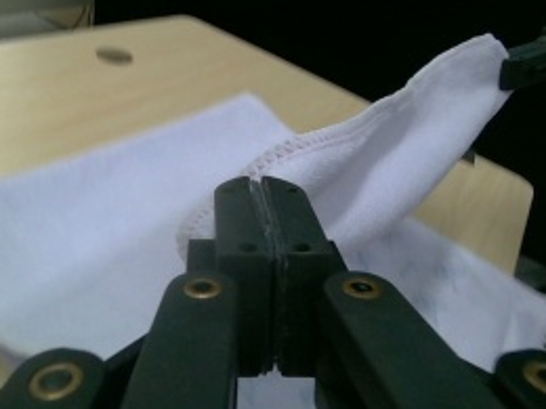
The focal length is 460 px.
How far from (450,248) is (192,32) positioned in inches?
20.22

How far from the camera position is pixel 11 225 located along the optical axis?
0.312m

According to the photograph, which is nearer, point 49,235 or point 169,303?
point 169,303

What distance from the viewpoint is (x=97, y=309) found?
289mm

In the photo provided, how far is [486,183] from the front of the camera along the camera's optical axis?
62.6 centimetres

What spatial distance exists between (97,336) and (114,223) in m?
0.103

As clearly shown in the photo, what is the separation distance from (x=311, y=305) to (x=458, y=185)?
22.01 inches

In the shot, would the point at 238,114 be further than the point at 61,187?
Yes

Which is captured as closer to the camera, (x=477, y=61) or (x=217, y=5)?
(x=477, y=61)

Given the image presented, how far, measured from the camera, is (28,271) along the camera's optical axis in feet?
0.950

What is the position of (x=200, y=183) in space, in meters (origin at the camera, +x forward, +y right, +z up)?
(0.428, -0.070, 0.020)

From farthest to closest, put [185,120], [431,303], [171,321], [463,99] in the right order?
[185,120] → [431,303] → [463,99] → [171,321]

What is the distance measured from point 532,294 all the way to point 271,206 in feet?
1.423

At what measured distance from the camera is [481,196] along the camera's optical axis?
1.948 ft

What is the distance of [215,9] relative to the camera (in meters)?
1.464

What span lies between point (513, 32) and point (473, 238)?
0.854 m

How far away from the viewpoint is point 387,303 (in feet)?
0.234

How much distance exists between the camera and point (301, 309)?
0.266ft

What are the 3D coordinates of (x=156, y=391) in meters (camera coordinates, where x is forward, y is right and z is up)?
(0.051, -0.013, -0.021)

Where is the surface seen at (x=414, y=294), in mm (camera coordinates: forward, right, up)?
(406, 117, -76)

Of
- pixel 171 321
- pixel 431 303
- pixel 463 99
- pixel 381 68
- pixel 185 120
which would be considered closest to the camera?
pixel 171 321

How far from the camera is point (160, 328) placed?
62 millimetres

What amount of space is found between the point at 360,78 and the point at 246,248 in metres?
1.352
